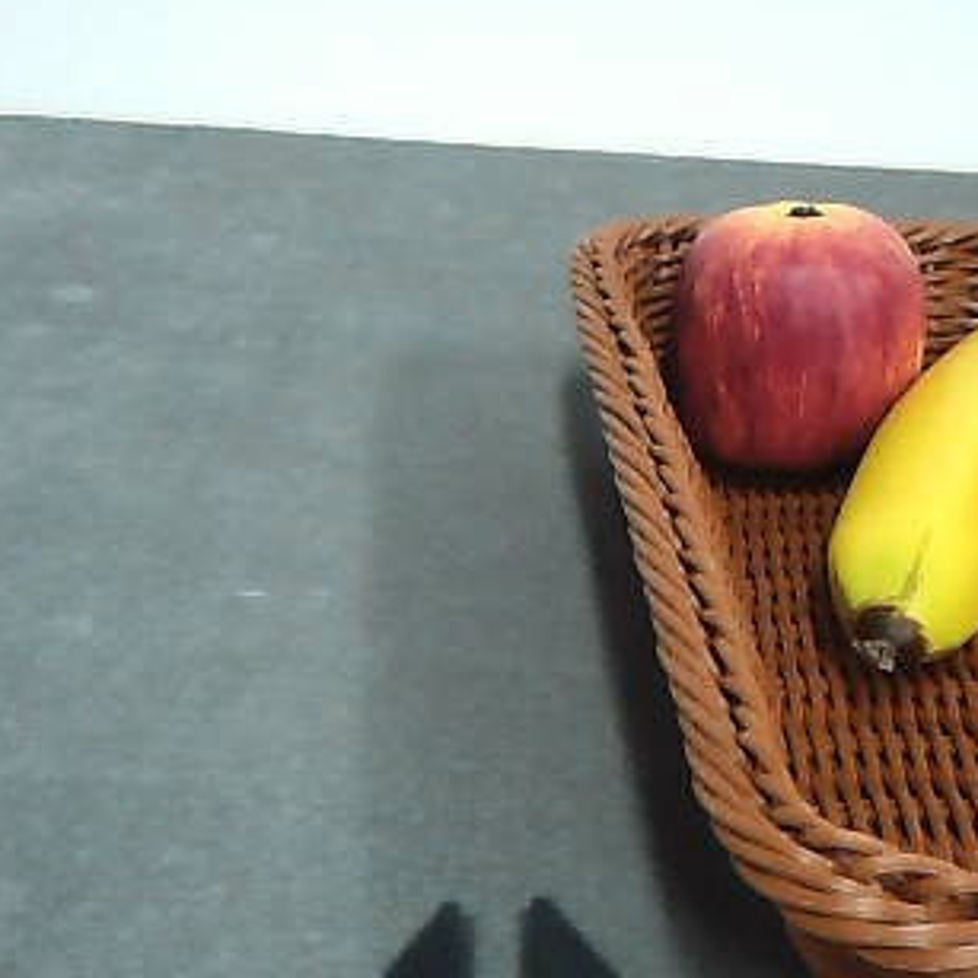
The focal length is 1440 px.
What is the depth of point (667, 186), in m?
0.67
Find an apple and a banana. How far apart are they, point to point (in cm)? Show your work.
Apple: pixel (804, 294), depth ≈ 37.1 cm
Banana: pixel (938, 498), depth ≈ 33.0 cm
Gap in the image plane ≈ 5.9 cm
Depth gap = 37.1 − 33.0 = 4.1 cm
Distance = √(gap in the image plane² + depth gap²) = √(5.9² + 4.1²) = 7.2 cm
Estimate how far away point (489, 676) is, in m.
0.34
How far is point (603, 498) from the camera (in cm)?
41.5
